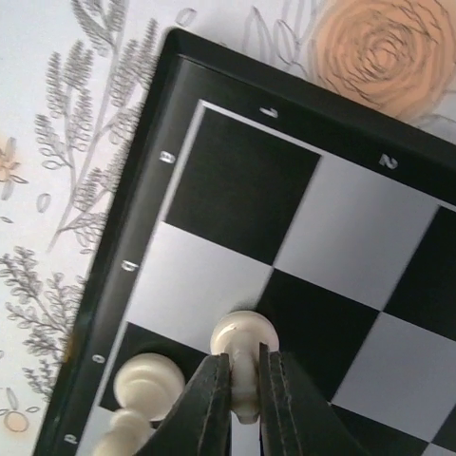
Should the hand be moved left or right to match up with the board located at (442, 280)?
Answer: right
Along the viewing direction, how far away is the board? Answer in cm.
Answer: 11 cm
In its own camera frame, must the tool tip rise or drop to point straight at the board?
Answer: up
